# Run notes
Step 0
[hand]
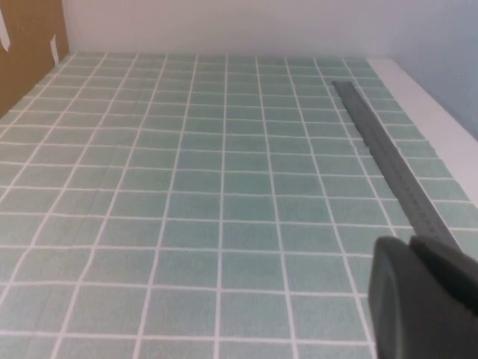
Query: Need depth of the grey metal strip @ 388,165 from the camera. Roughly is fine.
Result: 48 centimeters or so.
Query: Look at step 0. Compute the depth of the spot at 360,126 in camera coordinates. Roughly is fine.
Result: About 55 centimeters.
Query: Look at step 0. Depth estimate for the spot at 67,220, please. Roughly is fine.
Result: The spot at 67,220 sits about 38 centimeters away.
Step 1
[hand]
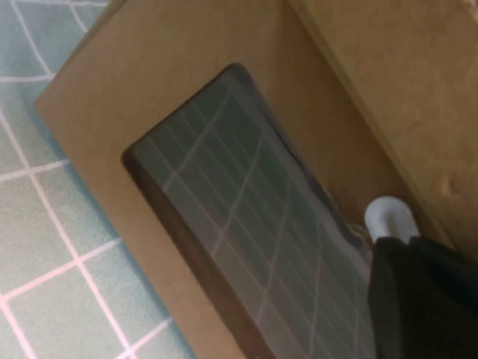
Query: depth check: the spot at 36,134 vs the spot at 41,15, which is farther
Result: The spot at 41,15 is farther.
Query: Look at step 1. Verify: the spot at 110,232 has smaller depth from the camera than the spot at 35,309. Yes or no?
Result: No.
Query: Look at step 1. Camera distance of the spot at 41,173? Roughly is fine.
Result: Its depth is about 23 centimeters.
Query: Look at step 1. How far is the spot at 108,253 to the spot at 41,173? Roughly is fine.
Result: My estimate is 5 centimeters.
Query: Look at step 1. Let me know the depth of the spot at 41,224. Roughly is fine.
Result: Its depth is about 22 centimeters.
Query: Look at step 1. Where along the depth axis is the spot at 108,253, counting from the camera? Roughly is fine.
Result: Maybe 24 centimeters.
